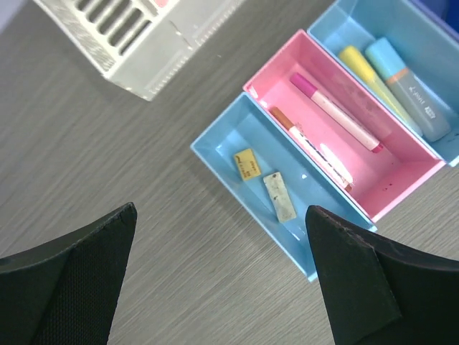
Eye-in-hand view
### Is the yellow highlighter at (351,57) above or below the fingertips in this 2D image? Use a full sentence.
The yellow highlighter at (351,57) appears above the fingertips in the 2D image.

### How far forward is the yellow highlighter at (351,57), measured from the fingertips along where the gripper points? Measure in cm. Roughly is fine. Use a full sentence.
The axial distance from the jaws to the yellow highlighter at (351,57) is 19 cm.

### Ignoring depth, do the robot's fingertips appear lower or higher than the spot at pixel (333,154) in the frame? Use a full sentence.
The robot's fingertips are lower in the frame.

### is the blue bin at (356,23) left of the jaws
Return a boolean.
False

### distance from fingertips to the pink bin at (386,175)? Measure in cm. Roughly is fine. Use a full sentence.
Distance from the claw tips to the pink bin at (386,175) is estimated at 23 cm.

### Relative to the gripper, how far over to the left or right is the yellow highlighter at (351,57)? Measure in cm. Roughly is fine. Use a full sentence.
Measured left/right from the fingertips, the yellow highlighter at (351,57) sits 13 cm to the right.

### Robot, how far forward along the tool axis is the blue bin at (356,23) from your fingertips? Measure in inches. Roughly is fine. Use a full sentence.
The approach-axis offset between the TCP and the blue bin at (356,23) is 9 in.

